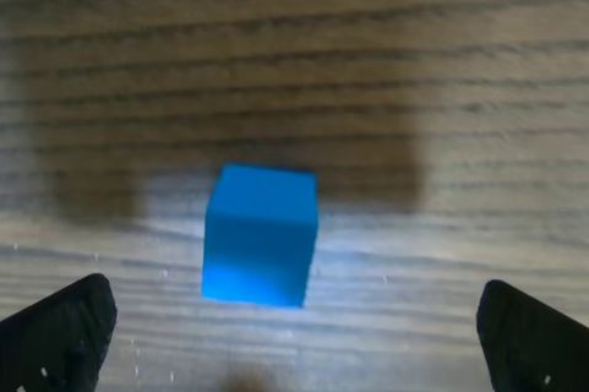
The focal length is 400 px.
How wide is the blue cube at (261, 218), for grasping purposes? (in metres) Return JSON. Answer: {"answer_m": 0.025}
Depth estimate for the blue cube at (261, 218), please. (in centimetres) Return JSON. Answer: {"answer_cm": 9.3}
